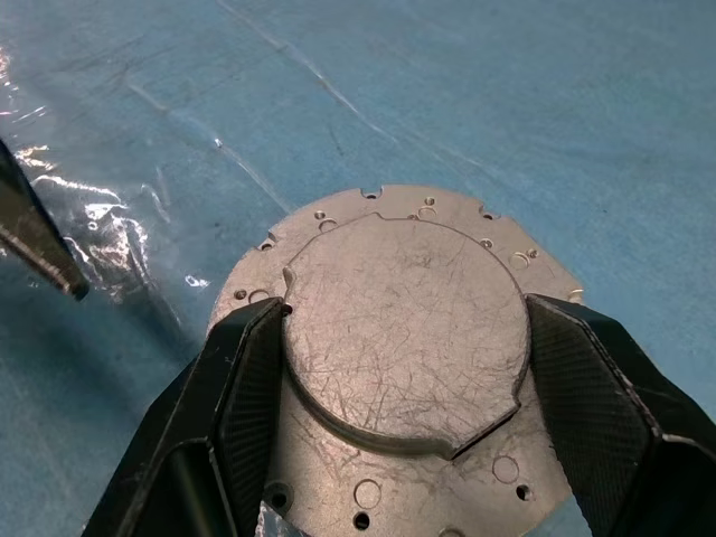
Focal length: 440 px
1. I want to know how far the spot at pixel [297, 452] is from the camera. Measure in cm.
8.5
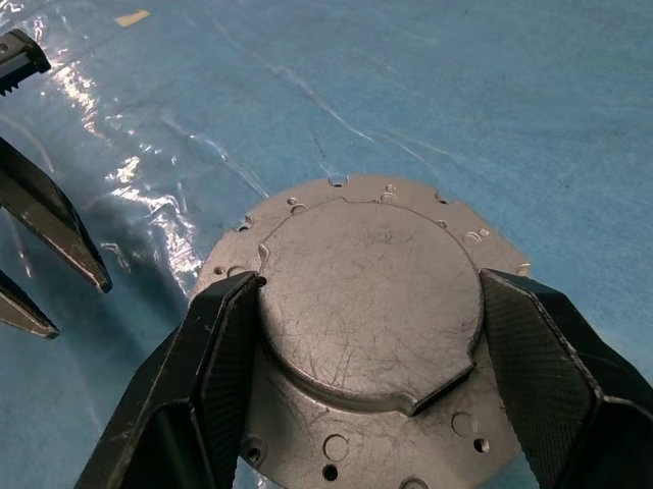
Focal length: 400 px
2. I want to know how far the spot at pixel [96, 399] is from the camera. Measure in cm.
13.4
